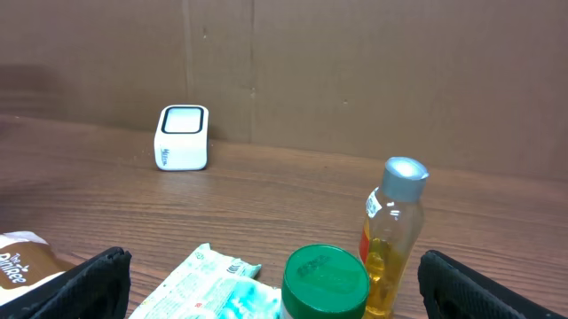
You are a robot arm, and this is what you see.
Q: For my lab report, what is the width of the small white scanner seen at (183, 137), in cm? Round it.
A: 9 centimetres
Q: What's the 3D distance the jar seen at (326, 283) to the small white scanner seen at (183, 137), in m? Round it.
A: 0.38 metres
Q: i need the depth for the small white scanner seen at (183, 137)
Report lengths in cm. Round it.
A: 50 centimetres
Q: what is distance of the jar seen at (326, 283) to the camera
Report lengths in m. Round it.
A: 0.21 metres
